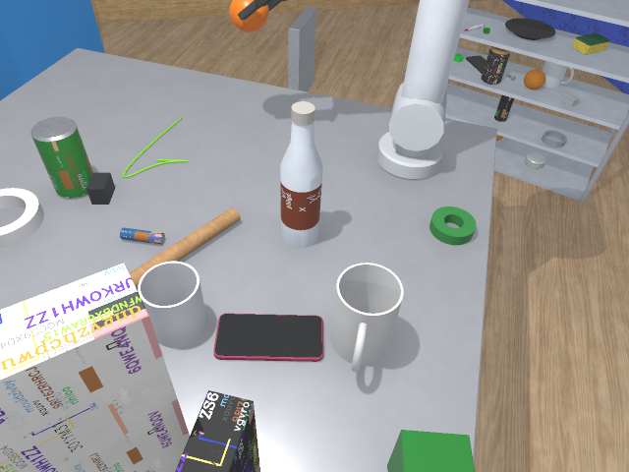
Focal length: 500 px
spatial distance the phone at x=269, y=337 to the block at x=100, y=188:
0.389 meters.
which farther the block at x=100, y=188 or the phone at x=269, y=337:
The block.
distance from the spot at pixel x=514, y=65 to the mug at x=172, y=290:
1.997 meters.
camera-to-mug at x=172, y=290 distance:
0.666 meters.
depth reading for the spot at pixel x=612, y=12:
1.685 meters.
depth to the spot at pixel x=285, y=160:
0.678 meters.
